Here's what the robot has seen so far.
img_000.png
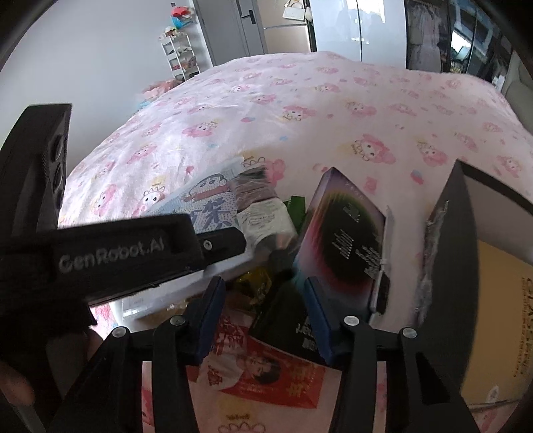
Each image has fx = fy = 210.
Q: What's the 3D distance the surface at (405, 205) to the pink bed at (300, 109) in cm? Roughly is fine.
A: ~33 centimetres.
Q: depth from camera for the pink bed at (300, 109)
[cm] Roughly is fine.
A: ~42 centimetres.
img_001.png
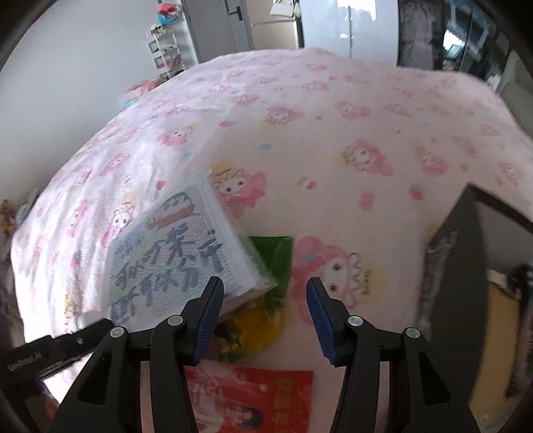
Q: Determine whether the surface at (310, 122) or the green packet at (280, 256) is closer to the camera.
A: The green packet at (280, 256).
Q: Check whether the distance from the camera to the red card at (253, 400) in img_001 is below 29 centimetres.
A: Yes.
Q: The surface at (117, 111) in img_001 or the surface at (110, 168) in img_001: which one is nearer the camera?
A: The surface at (110, 168) in img_001.
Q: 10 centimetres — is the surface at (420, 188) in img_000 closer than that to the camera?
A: No.
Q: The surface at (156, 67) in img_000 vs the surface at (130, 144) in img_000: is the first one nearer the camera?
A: No.
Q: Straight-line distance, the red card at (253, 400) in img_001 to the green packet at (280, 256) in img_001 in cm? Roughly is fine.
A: ~13 centimetres.
